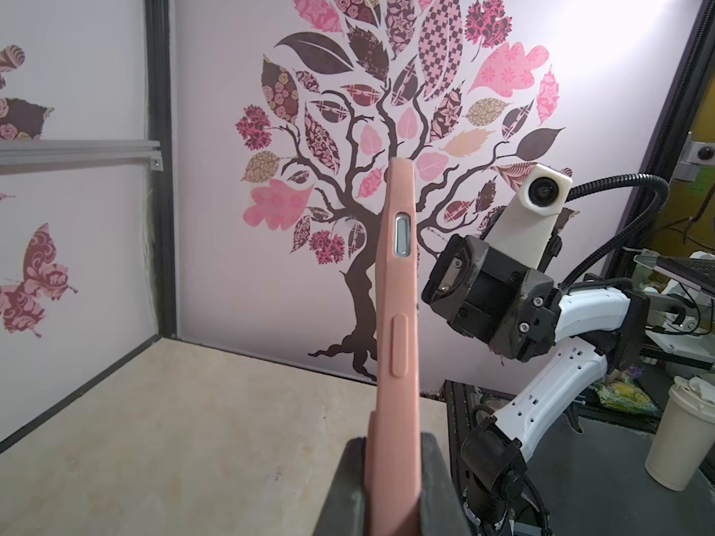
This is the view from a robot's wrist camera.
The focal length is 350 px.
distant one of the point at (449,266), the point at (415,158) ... the point at (415,158)
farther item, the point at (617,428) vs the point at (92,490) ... the point at (617,428)
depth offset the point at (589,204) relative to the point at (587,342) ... 6.8 inches
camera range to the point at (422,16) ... 25.4 inches
